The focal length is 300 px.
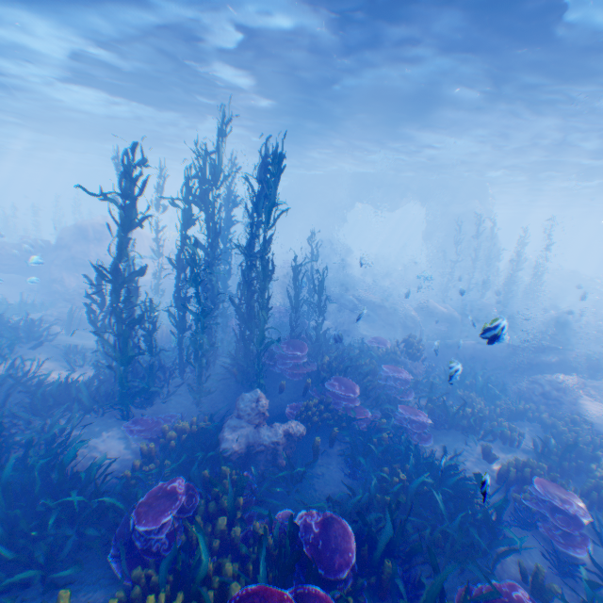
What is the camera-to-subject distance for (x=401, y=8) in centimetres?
922

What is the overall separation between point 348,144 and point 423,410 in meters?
20.9

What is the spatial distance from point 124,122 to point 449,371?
2810cm

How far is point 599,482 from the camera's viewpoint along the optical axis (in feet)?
24.0

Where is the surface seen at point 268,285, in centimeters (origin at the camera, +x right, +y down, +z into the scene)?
(-172, -82, 1591)

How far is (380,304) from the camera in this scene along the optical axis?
1970 centimetres

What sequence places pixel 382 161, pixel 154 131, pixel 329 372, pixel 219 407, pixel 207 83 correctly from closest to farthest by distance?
pixel 219 407 → pixel 329 372 → pixel 207 83 → pixel 154 131 → pixel 382 161

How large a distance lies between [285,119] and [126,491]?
20500 mm

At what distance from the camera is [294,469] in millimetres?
7398

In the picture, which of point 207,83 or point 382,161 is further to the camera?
point 382,161

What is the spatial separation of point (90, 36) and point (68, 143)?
26761 millimetres

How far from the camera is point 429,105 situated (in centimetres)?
1550

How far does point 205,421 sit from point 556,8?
1543 centimetres

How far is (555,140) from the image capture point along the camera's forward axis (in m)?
18.8

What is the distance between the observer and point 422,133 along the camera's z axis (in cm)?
1962

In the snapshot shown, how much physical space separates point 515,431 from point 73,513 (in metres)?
12.0

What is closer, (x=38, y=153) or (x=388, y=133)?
(x=388, y=133)

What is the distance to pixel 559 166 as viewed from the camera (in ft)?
79.4

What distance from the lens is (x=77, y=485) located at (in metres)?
6.51

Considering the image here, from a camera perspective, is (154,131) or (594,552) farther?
(154,131)

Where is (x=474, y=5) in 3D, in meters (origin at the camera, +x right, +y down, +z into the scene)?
(5.06, -8.67, 8.82)

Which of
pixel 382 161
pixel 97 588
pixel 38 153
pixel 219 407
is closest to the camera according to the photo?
pixel 97 588

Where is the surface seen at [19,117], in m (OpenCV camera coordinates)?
(-22.68, -14.81, 24.23)
